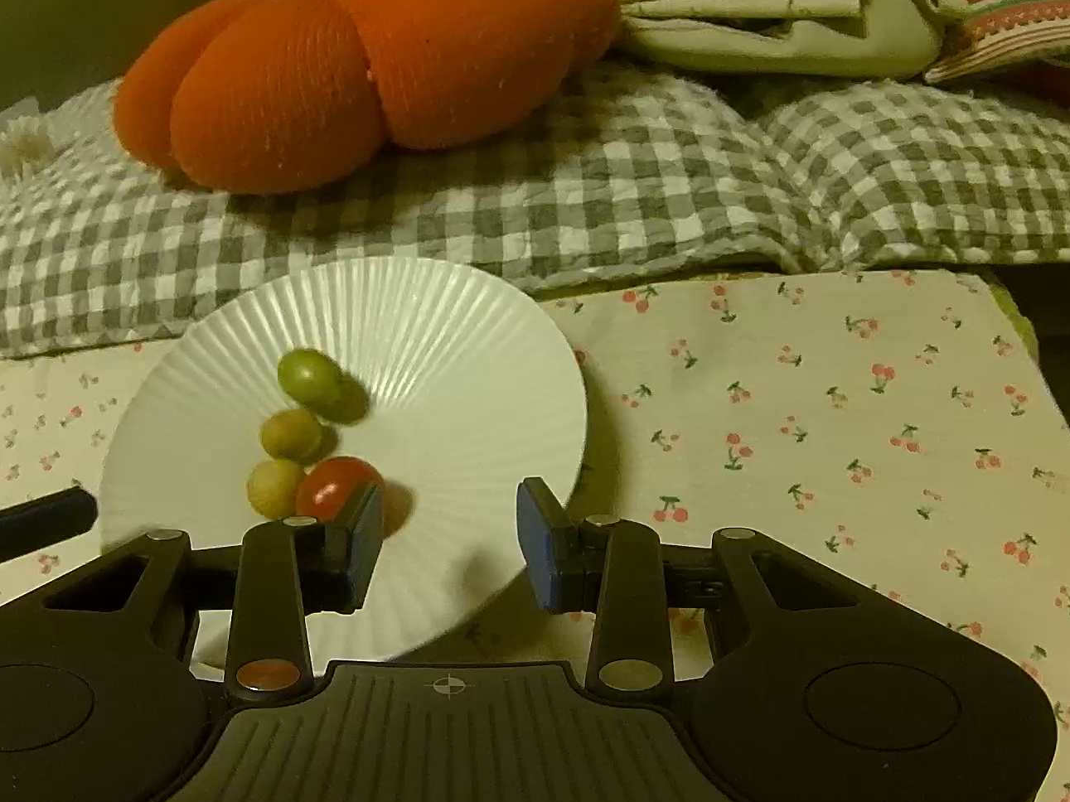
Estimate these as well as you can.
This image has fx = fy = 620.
Prompt: If the length of the big orange pumpkin cushion @ (438, 47) is found by multiplying the length of the green fruit @ (309, 376) by some factor, would a factor smaller than 1 be wrong?
Response: Yes

Prompt: Which would more easily pass through a narrow gap, the green fruit @ (309, 376) or the big orange pumpkin cushion @ (438, 47)?
Response: The green fruit

